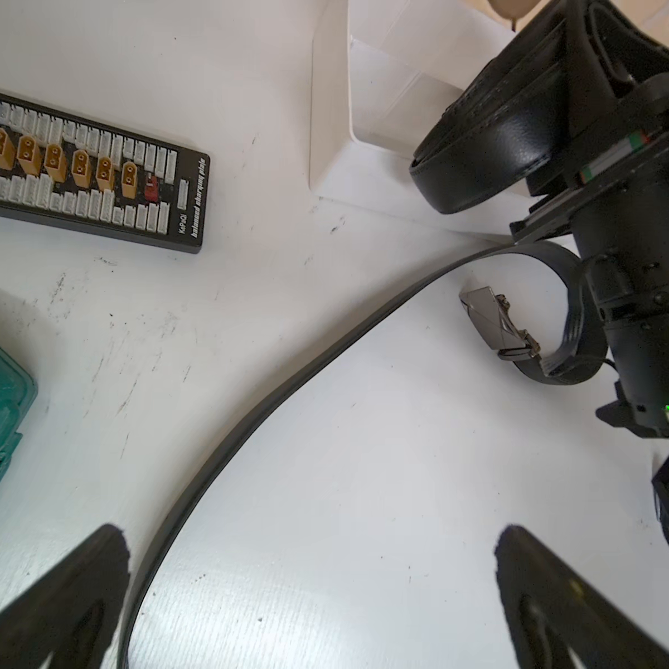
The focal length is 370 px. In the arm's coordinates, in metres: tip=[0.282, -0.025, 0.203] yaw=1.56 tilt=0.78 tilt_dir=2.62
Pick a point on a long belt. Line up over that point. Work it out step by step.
Long belt: pixel (223, 449)
Spot straight below the gripper: (194, 458)
Error right in the image ≈ 0.017 m
Error up in the image ≈ 0.005 m
Image right, in the arm's axes = (cos(yaw), sin(yaw)) = (cos(1.56), sin(1.56)) = (0.011, 1.000)
Image up, in the arm's axes = (-sin(yaw), cos(yaw)) = (-1.000, 0.011)
Move = error right × image right + error up × image up = 0.017 × (0.011, 1.000) + 0.005 × (-1.000, 0.011) = (-0.005, 0.017) m
Target = tip + move = (0.282, -0.025) + (-0.005, 0.017) = (0.277, -0.008) m
Distance to move = √((-0.005)² + 0.017²) = 0.018 m
Lined up to begin with (within 0.02 m)? 0.018 < 0.02, so yes
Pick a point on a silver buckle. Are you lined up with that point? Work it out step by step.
Silver buckle: pixel (497, 324)
Spot straight below the gripper: (194, 458)
Error right in the image ≈ 0.273 m
Error up in the image ≈ 0.107 m
Image right, in the arm's axes = (cos(yaw), sin(yaw)) = (cos(1.56), sin(1.56)) = (0.011, 1.000)
Image up, in the arm's axes = (-sin(yaw), cos(yaw)) = (-1.000, 0.011)
Move = error right × image right + error up × image up = 0.273 × (0.011, 1.000) + 0.107 × (-1.000, 0.011) = (-0.104, 0.274) m
Target = tip + move = (0.282, -0.025) + (-0.104, 0.274) = (0.178, 0.249) m
Distance to move = √((-0.104)² + 0.274²) = 0.293 m
Lined up (within 0.02 m)? 0.293 ≥ 0.02, so no
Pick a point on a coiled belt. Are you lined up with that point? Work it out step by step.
Coiled belt: pixel (489, 148)
Spot straight below the gripper: (194, 458)
Error right in the image ≈ 0.124 m
Error up in the image ≈ 0.163 m
Image right, in the arm's axes = (cos(yaw), sin(yaw)) = (cos(1.56), sin(1.56)) = (0.011, 1.000)
Image up, in the arm's axes = (-sin(yaw), cos(yaw)) = (-1.000, 0.011)
Move = error right × image right + error up × image up = 0.124 × (0.011, 1.000) + 0.163 × (-1.000, 0.011) = (-0.162, 0.126) m
Target = tip + move = (0.282, -0.025) + (-0.162, 0.126) = (0.120, 0.101) m
Distance to move = √((-0.162)² + 0.126²) = 0.205 m
Lined up (within 0.02 m)? 0.205 ≥ 0.02, so no
